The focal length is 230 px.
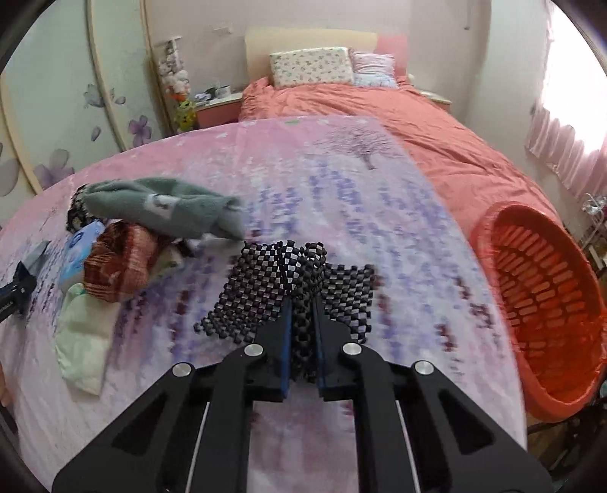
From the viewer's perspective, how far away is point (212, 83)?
5.306ft

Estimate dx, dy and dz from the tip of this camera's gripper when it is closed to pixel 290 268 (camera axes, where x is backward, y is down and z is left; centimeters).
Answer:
(-0.8, -2.4, 0.9)

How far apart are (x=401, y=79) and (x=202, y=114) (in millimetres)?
1814

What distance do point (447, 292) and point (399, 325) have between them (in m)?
0.047

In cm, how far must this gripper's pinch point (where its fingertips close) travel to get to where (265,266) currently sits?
3.7

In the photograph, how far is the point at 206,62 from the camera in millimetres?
1456

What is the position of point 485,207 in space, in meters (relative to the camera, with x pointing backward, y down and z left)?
(-0.572, -0.126, -0.576)

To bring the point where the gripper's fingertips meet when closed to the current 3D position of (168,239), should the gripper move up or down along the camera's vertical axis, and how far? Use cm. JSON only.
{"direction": "up", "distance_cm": 4.2}

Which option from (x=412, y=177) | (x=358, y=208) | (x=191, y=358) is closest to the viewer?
(x=191, y=358)

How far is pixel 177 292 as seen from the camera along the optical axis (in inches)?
5.83

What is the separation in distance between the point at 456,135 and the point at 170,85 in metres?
2.182

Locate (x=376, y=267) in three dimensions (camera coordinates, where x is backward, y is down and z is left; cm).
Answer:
(-15.9, 1.4, -5.2)

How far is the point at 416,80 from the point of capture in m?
1.807

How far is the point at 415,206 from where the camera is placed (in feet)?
0.656

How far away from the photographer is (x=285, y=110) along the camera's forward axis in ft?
3.752

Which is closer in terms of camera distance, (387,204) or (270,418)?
(270,418)

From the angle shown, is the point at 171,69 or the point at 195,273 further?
the point at 171,69

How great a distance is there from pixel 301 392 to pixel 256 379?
57mm

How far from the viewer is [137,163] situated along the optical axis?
28.8cm

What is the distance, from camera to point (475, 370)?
104 millimetres

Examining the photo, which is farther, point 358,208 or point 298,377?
point 358,208

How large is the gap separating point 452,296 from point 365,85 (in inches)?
79.29

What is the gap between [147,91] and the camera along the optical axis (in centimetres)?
131.9

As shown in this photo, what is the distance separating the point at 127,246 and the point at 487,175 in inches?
43.75

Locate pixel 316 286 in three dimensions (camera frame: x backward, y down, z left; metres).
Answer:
(-0.134, 0.022, -0.007)

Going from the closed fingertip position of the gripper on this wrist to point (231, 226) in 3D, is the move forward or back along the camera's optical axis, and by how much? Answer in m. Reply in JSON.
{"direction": "forward", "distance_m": 0.031}

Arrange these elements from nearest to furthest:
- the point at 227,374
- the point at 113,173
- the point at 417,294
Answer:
1. the point at 227,374
2. the point at 417,294
3. the point at 113,173
